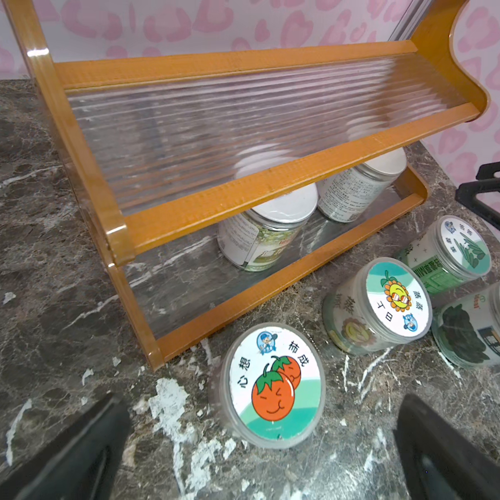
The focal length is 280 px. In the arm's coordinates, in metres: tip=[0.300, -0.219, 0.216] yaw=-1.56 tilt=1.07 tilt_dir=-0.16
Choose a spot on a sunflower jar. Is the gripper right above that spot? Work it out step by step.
Sunflower jar: at (376, 311)
Where the gripper would land: (196, 429)
Offset right in the image ≈ 0.152 m
Offset up in the image ≈ 0.091 m
Image right, in the arm's axes = (cos(yaw), sin(yaw)) = (cos(-1.56), sin(-1.56)) = (0.011, -1.000)
Image up, in the arm's axes = (-sin(yaw), cos(yaw)) = (1.000, 0.011)
Move = offset right × image right + offset up × image up = 0.152 × (0.011, -1.000) + 0.091 × (1.000, 0.011) = (0.093, -0.151) m
Target = tip + move = (0.300, -0.219) + (0.093, -0.151) = (0.393, -0.370) m
Distance to move = √(0.093² + (-0.151)²) = 0.177 m
Lined up (within 0.02 m)? 0.177 ≥ 0.02, so no
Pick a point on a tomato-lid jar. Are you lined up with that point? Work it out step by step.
Tomato-lid jar: at (267, 382)
Where the gripper would land: (196, 429)
Offset right in the image ≈ 0.041 m
Offset up in the image ≈ 0.027 m
Image right, in the arm's axes = (cos(yaw), sin(yaw)) = (cos(-1.56), sin(-1.56)) = (0.011, -1.000)
Image up, in the arm's axes = (-sin(yaw), cos(yaw)) = (1.000, 0.011)
Move = offset right × image right + offset up × image up = 0.041 × (0.011, -1.000) + 0.027 × (1.000, 0.011) = (0.027, -0.041) m
Target = tip + move = (0.300, -0.219) + (0.027, -0.041) = (0.327, -0.260) m
Distance to move = √(0.027² + (-0.041)²) = 0.049 m
Lined up (within 0.02 m)? 0.049 ≥ 0.02, so no
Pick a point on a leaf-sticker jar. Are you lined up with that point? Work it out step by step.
Leaf-sticker jar: at (448, 257)
Where the gripper would land: (196, 429)
Offset right in the image ≈ 0.278 m
Offset up in the image ≈ 0.171 m
Image right, in the arm's axes = (cos(yaw), sin(yaw)) = (cos(-1.56), sin(-1.56)) = (0.011, -1.000)
Image up, in the arm's axes = (-sin(yaw), cos(yaw)) = (1.000, 0.011)
Move = offset right × image right + offset up × image up = 0.278 × (0.011, -1.000) + 0.171 × (1.000, 0.011) = (0.174, -0.276) m
Target = tip + move = (0.300, -0.219) + (0.174, -0.276) = (0.474, -0.495) m
Distance to move = √(0.174² + (-0.276)²) = 0.326 m
Lined up (within 0.02 m)? 0.326 ≥ 0.02, so no
